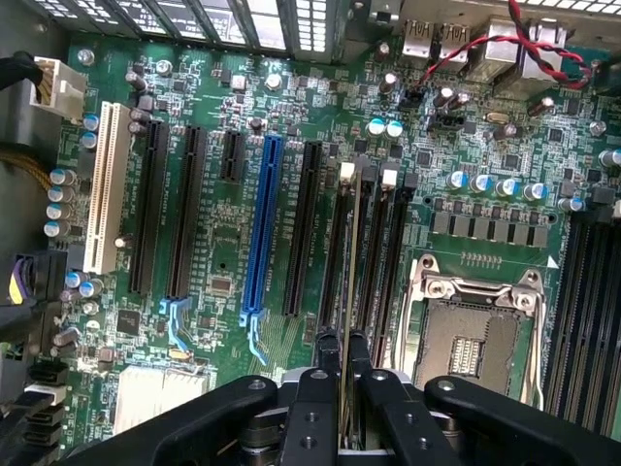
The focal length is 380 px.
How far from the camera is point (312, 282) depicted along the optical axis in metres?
0.203

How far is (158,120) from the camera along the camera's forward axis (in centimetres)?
19.1

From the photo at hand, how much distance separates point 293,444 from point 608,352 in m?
0.205

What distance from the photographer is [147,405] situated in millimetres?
198

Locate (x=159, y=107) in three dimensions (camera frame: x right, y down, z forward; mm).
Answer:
(-79, -68, 199)

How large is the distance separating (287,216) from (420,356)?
0.337 feet

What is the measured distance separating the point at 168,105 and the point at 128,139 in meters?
0.027

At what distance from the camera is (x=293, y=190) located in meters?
0.201

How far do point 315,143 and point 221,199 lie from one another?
0.058 meters

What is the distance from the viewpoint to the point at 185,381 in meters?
0.199

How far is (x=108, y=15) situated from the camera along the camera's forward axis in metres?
0.178

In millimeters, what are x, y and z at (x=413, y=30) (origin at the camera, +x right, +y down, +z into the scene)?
(50, -99, 181)

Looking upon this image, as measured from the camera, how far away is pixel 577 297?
201mm

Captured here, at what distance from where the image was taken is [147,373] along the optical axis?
19.8cm

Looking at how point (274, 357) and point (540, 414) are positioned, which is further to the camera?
point (274, 357)

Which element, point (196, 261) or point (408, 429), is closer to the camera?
point (408, 429)

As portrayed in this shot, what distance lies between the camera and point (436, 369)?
7.94 inches

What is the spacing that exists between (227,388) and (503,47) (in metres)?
0.179

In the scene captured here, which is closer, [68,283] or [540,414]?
[540,414]

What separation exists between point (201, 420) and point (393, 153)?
0.517ft

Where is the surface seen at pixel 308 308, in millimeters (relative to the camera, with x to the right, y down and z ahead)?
(-1, 38, 204)
